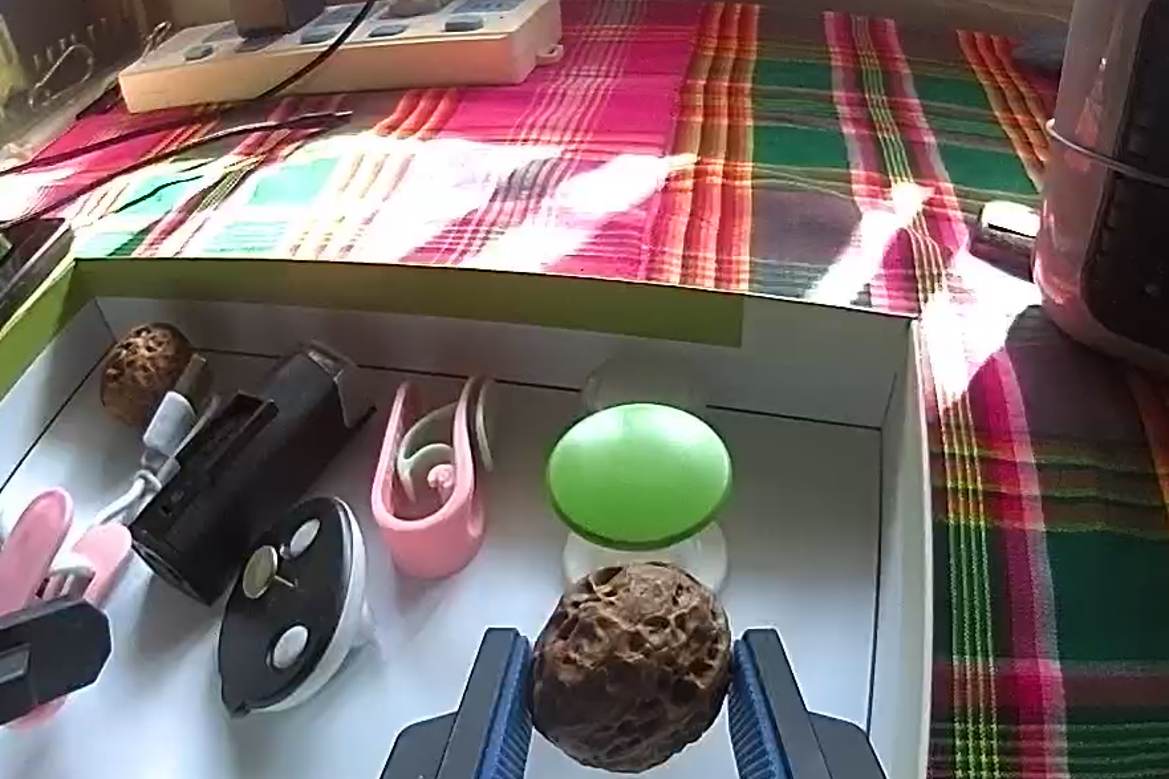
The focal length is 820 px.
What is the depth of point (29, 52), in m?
0.399
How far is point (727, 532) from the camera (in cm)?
17.3
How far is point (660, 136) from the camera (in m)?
0.304
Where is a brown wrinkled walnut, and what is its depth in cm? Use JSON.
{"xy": [630, 669], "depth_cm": 10.4}
